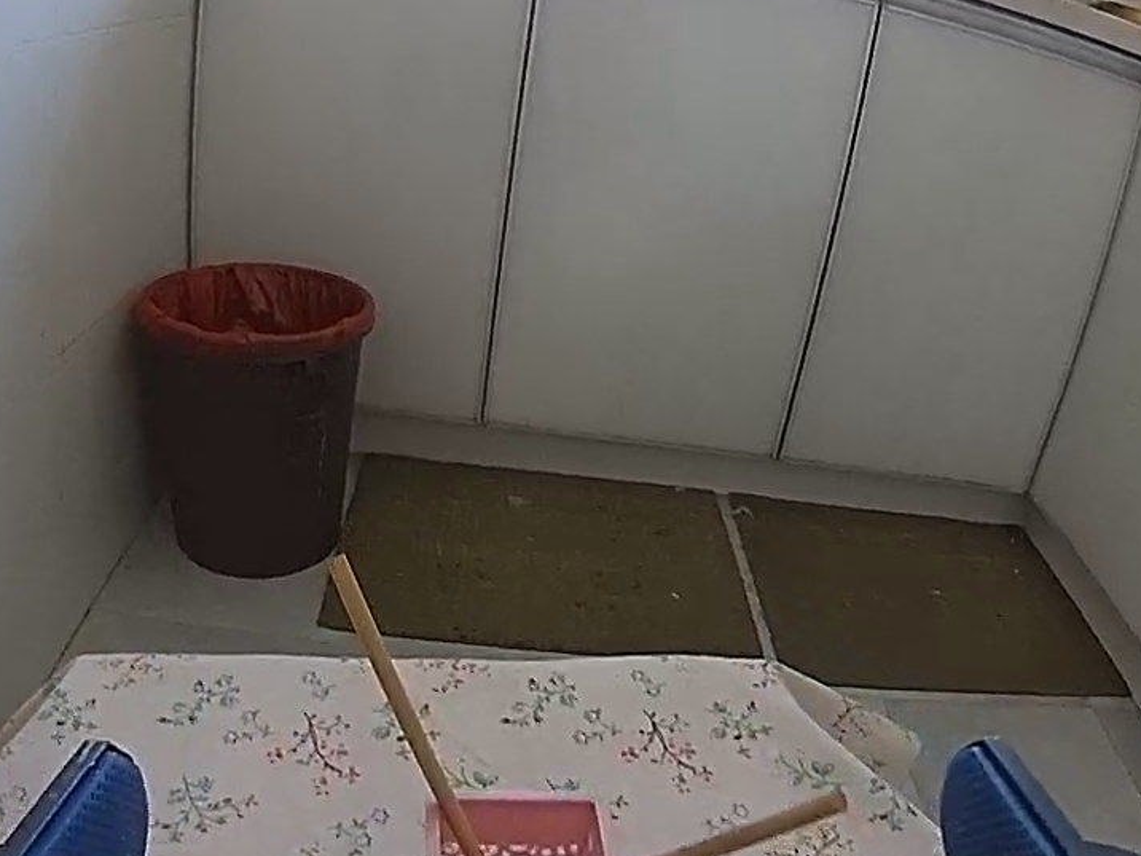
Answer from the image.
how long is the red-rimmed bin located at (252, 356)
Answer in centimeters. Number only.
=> 37.2
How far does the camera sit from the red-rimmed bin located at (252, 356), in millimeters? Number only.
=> 936
